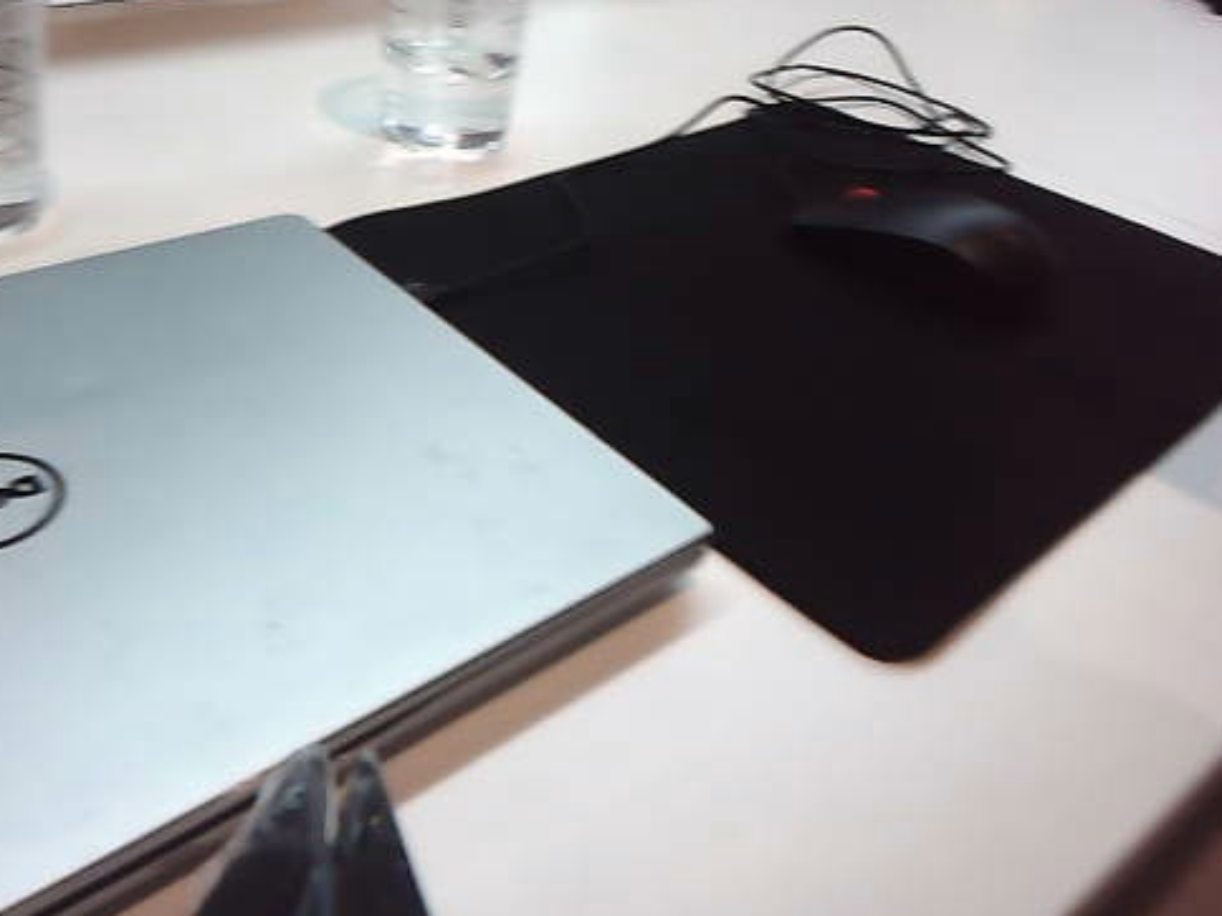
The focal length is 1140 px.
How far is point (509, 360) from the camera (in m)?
0.413
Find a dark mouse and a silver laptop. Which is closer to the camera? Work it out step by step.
Dark mouse: at (960, 246), depth ≈ 47.3 cm
Silver laptop: at (41, 550), depth ≈ 28.9 cm
Compare the depths: 28.9 < 47.3
Closer: silver laptop
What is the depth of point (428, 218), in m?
0.509
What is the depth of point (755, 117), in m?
0.661
